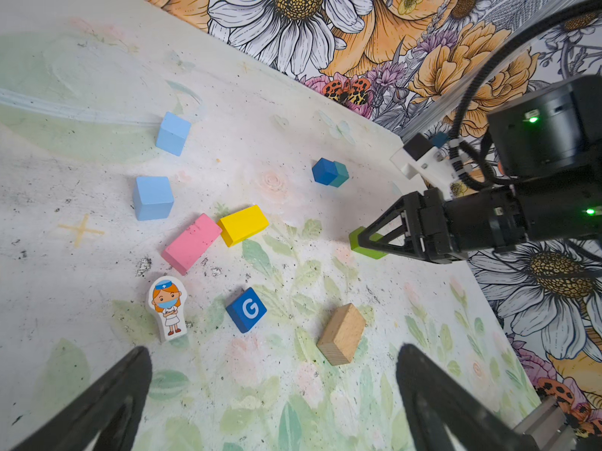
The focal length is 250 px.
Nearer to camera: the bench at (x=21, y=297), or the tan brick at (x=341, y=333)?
The bench.

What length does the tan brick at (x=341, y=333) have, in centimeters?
6.7 cm.

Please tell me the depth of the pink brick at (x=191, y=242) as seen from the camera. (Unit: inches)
10.1 in.

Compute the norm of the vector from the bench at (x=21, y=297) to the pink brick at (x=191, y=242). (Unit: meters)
0.126 m.

